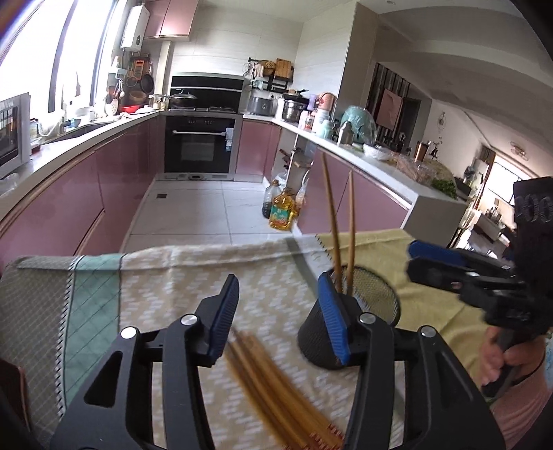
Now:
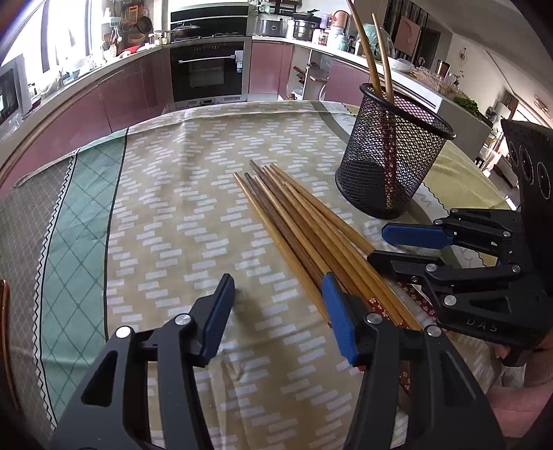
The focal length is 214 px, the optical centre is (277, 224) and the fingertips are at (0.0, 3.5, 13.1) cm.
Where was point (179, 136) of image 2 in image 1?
[168, 284]
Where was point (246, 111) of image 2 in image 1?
[226, 258]
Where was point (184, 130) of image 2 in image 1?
[171, 278]
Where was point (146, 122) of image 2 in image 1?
[136, 253]
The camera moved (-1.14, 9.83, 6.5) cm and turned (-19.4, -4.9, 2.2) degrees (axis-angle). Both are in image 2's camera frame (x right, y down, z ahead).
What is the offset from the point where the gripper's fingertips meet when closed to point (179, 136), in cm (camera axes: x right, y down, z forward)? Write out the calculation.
Match in image 1: (168, 284)
Lens distortion: too large to triangulate
Estimated depth ≈ 21.2 cm
Right of the camera ≈ -11.3 cm
Down from the camera ≈ -10.1 cm
Offset = (right, down, depth) - fingertips = (-11.3, -10.1, 21.2) - (0.0, 3.5, 13.1) = (-11.3, -13.6, 8.1) cm
Between the fingers? no
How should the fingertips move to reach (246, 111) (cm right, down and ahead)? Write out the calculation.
Match in image 1: (226, 258)
Lens distortion: too large to triangulate
Estimated depth ≈ 25.5 cm
Right of the camera ≈ -4.2 cm
Down from the camera ≈ -15.1 cm
Offset = (right, down, depth) - fingertips = (-4.2, -15.1, 25.5) - (0.0, 3.5, 13.1) = (-4.2, -18.6, 12.4) cm
Between the fingers? no
